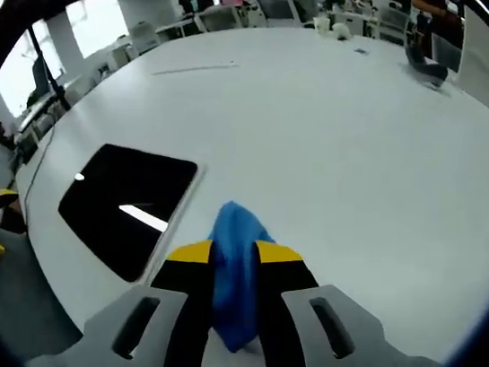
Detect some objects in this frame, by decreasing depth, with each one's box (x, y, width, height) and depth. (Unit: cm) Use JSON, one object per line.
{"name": "office chair", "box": [107, 45, 23, 26], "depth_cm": 345.6}
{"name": "office chair", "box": [130, 22, 30, 34], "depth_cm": 278.6}
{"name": "office chair", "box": [195, 5, 48, 27], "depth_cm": 154.6}
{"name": "white cup", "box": [313, 16, 17, 20], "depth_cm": 52.9}
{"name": "black glass panel", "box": [58, 144, 139, 138], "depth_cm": 19.9}

